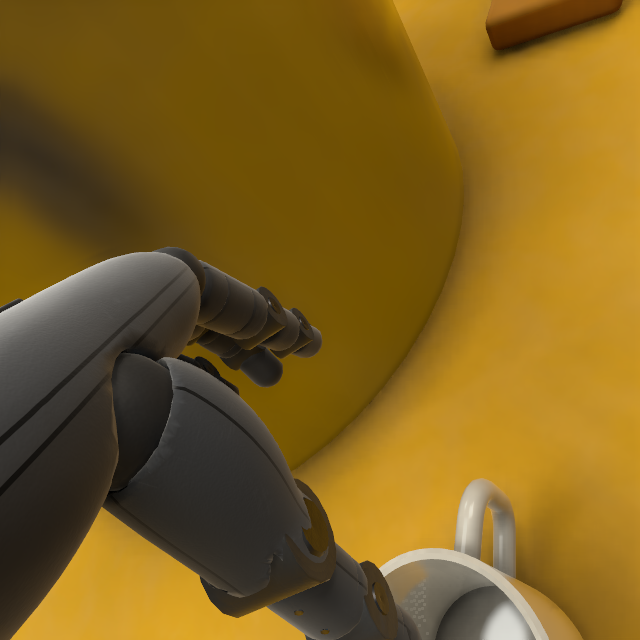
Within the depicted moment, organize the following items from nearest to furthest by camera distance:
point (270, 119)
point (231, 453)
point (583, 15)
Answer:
point (231, 453) → point (270, 119) → point (583, 15)

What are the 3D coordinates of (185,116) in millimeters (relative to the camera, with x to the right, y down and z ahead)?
(-55, -83, 196)

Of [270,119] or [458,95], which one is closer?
[270,119]

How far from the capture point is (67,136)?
174mm

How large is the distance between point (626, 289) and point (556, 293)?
1.54 inches

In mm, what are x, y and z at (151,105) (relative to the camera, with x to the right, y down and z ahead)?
(-65, -83, 187)

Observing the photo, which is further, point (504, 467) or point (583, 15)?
point (583, 15)

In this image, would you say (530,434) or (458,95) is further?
(458,95)

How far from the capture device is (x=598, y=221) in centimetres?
32.5

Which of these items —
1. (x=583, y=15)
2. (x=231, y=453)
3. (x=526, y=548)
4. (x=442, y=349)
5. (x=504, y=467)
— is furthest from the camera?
(x=583, y=15)

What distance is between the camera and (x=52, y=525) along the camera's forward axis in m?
0.061

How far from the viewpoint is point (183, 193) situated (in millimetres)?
208

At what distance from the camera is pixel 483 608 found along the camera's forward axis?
0.815 feet

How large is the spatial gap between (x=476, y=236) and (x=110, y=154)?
0.280 metres

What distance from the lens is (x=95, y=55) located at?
16.9 cm

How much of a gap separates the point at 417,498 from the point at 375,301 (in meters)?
0.127

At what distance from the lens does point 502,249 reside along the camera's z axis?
14.07 inches

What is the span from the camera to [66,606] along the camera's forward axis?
1.415 feet

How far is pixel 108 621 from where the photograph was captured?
15.54 inches

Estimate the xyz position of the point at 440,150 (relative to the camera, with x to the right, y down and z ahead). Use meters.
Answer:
(0.090, -0.127, 0.361)

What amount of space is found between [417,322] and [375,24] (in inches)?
7.60

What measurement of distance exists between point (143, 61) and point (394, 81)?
6.74 inches

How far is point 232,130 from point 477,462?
9.08 inches
